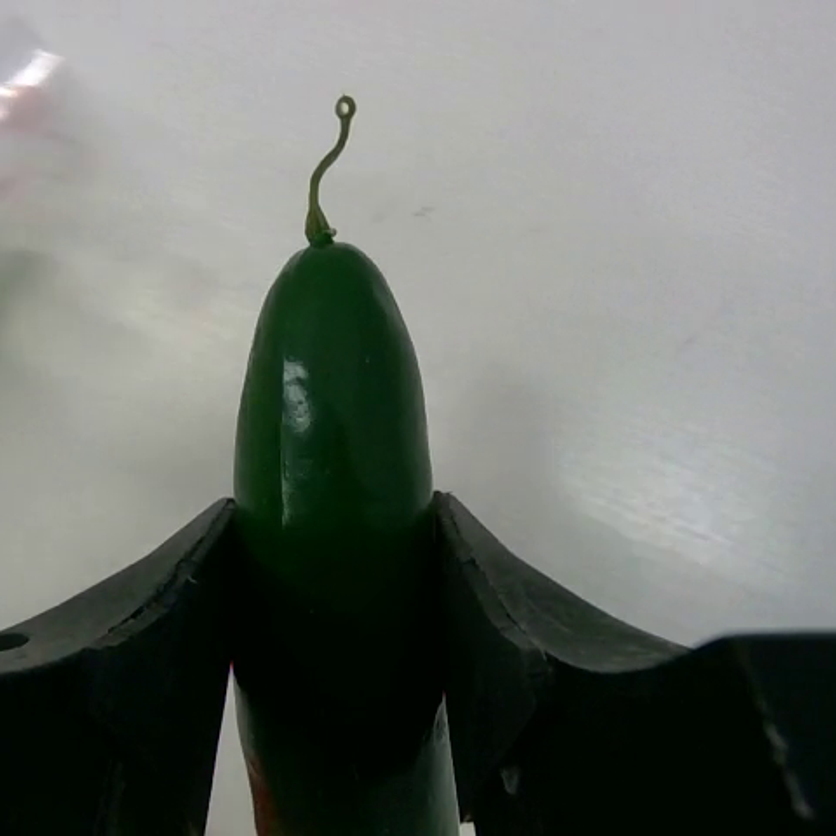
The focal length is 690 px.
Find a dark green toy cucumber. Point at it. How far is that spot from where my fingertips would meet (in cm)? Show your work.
Where the fingertips would meet: pixel (338, 512), depth ≈ 14.9 cm
Dark green toy cucumber: pixel (337, 669), depth ≈ 11.4 cm
Forward = object depth - fingertip depth = 11.4 - 14.9 = -3.5 cm
Right of the fingertips ≈ 0.1 cm
Down from the fingertips ≈ 2.2 cm
Straight-line distance = √(forward² + right² + down²) = √((-3.5)² + 0.1² + 2.2²) = 4.1 cm
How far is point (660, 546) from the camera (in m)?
0.23
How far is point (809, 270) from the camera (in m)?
0.23
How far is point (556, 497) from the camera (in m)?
0.24
